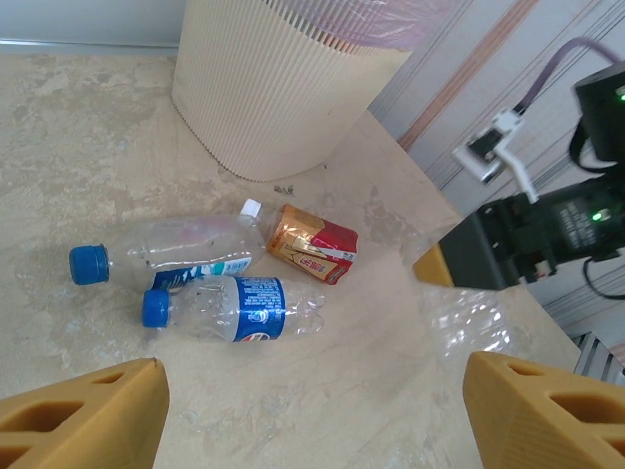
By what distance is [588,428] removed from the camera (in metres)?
0.060

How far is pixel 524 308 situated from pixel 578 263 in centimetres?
13.6

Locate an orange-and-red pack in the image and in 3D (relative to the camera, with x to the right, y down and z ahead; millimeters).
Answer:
[313,245], at (1, 11, 405)

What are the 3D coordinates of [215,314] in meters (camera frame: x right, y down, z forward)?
(-0.078, 0.065, 0.315)

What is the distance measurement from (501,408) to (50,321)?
32.7 cm

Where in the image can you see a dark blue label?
(260, 309)

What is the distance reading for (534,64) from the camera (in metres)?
0.612

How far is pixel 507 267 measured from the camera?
11.01 inches

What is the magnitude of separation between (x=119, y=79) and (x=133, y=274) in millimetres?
305

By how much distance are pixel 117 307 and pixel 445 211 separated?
533 mm

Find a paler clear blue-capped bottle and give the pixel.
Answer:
[184, 247]

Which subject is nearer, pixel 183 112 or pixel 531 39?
pixel 183 112

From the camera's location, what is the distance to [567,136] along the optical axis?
2.001 feet

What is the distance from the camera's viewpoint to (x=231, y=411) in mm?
323

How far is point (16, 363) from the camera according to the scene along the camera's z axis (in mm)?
273

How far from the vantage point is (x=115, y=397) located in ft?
0.236

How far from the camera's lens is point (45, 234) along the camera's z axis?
0.333 m

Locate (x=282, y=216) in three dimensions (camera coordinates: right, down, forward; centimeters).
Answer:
(-3.1, -1.9, 40.4)

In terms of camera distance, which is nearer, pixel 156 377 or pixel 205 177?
pixel 156 377

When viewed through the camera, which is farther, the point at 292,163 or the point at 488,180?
the point at 292,163
